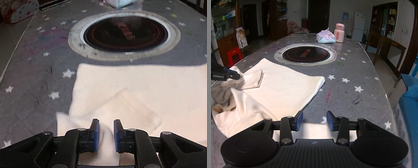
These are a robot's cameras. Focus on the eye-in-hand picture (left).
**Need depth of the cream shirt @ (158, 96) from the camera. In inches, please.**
9.4

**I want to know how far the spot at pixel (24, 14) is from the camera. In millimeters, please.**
2696

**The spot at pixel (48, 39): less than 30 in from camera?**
yes

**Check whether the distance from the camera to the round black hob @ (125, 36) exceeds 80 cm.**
no

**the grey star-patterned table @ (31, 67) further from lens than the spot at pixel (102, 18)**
no

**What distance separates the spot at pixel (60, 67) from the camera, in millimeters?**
332

